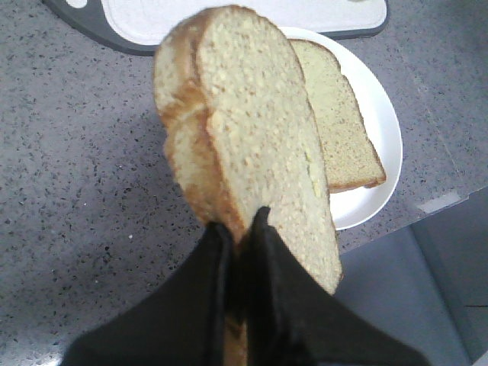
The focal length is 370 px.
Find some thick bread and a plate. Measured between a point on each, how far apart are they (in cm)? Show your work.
Thick bread: pixel (353, 164), depth ≈ 30.0 cm
Plate: pixel (353, 207), depth ≈ 31.5 cm
Offset in the image plane ≈ 3.7 cm
Depth offset = 31.5 − 30.0 = 1.5 cm
Total distance = √(offset in the image plane² + depth offset²) = √(3.7² + 1.5²) = 4.0 cm
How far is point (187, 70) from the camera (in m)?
0.112
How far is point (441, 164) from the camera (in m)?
0.382
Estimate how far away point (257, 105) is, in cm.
13.9
